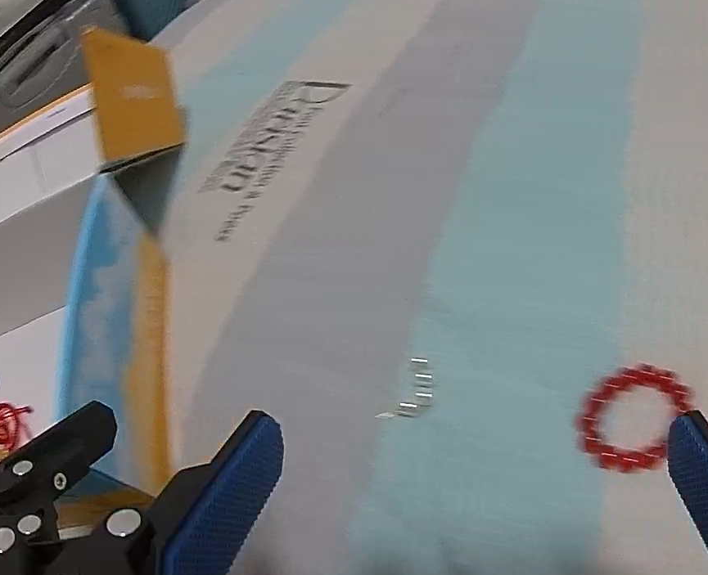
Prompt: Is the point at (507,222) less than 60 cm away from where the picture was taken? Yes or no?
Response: Yes

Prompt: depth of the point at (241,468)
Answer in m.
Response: 0.098 m

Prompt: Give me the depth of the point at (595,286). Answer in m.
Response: 0.331 m

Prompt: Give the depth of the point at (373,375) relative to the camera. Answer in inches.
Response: 13.3 in

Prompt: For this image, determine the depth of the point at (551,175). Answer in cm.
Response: 40.8 cm

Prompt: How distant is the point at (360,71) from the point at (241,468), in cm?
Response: 57.2 cm

